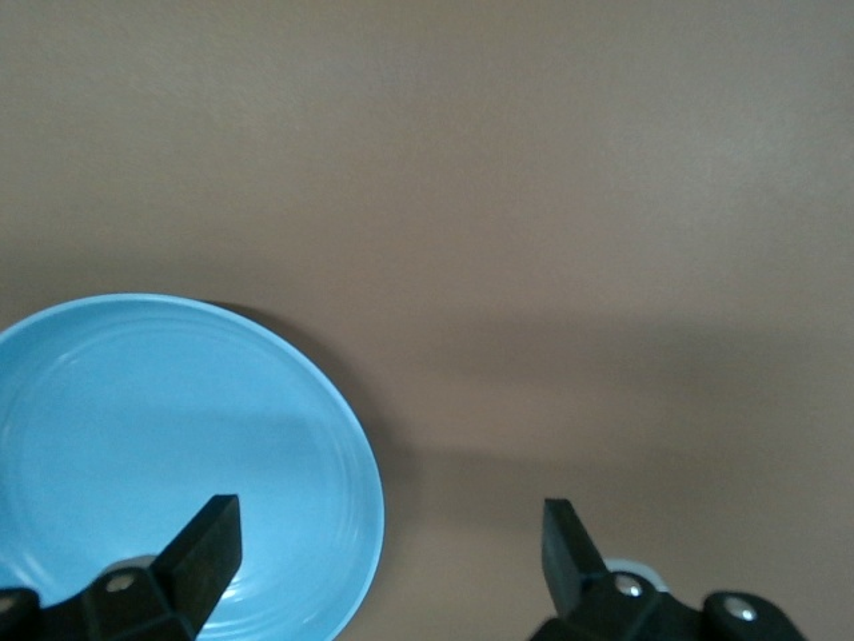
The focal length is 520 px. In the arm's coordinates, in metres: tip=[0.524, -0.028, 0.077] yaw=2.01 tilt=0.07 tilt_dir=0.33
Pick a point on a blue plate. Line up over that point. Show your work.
Blue plate: at (147, 403)
Going straight down, the gripper lands at: (407, 415)
Gap right in the image ≈ -0.121 m
Gap up in the image ≈ 0.007 m
Image right, in the arm's axes = (cos(yaw), sin(yaw)) = (cos(2.01), sin(2.01)) = (-0.425, 0.905)
Image up, in the arm's axes = (-sin(yaw), cos(yaw)) = (-0.905, -0.425)
Move = gap right × image right + gap up × image up = -0.121 × (-0.425, 0.905) + 0.007 × (-0.905, -0.425) = (0.045, -0.112) m
Target = tip + move = (0.524, -0.028) + (0.045, -0.112) = (0.569, -0.140) m
Distance to move = √(0.045² + (-0.112)²) = 0.121 m
Lined up before the move (within 0.02 m)? 0.121 ≥ 0.02, so no
